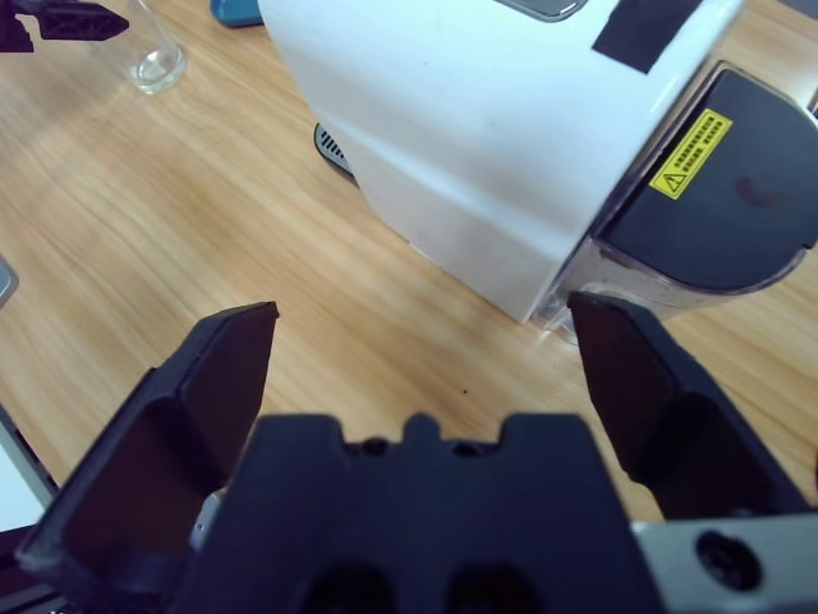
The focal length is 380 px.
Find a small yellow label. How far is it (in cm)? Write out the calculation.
Location: (711, 127)
Endpoints: (678, 144), (704, 163)
Size in pixels = √((704 - 678)² + (163 - 144)²) = 32 px
Physical size ≈ 1.3 cm
Distance from the camera = focal length × physical size / size in pixels = 380 × 1.3 / 32 = 15.4 cm
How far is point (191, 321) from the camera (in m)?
0.358
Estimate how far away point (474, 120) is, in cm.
14.9
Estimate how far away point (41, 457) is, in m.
0.349
